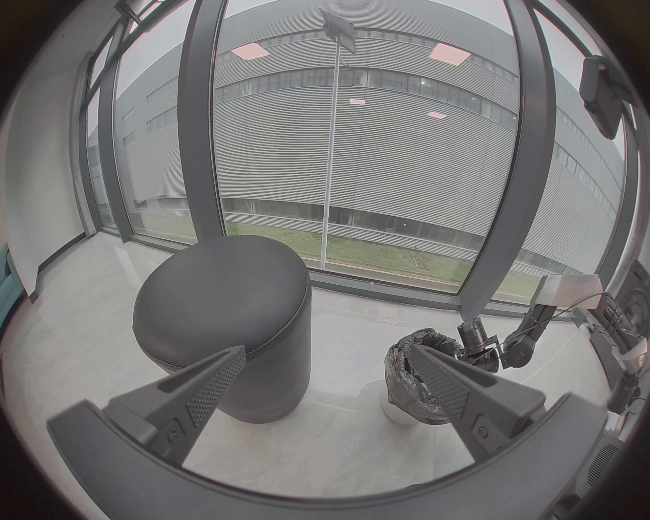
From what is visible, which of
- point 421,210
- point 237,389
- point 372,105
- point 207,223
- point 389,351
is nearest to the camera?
point 237,389

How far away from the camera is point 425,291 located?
33.72 inches

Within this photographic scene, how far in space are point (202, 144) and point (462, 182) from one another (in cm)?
116.5

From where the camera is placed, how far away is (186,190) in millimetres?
669

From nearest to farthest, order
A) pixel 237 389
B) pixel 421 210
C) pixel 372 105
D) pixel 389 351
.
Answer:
pixel 237 389
pixel 389 351
pixel 372 105
pixel 421 210

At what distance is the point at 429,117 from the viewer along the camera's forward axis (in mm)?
480

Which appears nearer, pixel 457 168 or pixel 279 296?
pixel 279 296

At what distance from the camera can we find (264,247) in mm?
337

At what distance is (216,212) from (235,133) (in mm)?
413

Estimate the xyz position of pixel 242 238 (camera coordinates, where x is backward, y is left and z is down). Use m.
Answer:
(-0.361, 0.182, -0.048)

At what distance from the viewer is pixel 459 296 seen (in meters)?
0.81

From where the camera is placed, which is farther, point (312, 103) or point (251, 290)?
point (312, 103)

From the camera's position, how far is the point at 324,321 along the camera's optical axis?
2.402 feet

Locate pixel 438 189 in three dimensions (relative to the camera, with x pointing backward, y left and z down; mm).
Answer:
(-613, -461, -292)

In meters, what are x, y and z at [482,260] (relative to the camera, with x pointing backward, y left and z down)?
(-0.664, -0.743, 0.000)

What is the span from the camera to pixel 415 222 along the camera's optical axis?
709mm

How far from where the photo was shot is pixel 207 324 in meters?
0.18

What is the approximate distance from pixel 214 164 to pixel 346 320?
98.9 centimetres

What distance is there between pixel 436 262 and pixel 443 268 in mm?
54

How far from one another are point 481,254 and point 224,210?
1338 mm

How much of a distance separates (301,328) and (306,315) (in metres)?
0.02

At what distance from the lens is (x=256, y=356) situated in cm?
17.6
